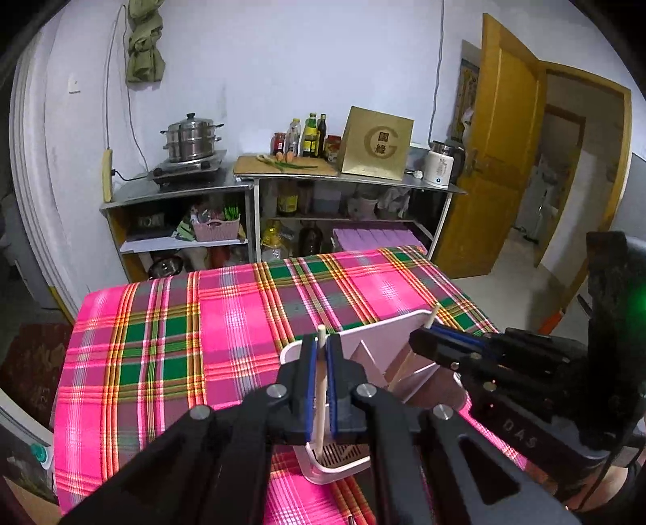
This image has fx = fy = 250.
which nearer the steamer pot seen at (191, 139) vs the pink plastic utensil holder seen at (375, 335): The pink plastic utensil holder.
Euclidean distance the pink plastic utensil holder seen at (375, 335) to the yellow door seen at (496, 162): 1636 millimetres.
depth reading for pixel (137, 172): 1033 millimetres.
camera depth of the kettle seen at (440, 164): 1041 millimetres.
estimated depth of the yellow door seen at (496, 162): 1155 millimetres.
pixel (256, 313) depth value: 376 millimetres.
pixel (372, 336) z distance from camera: 208 millimetres.
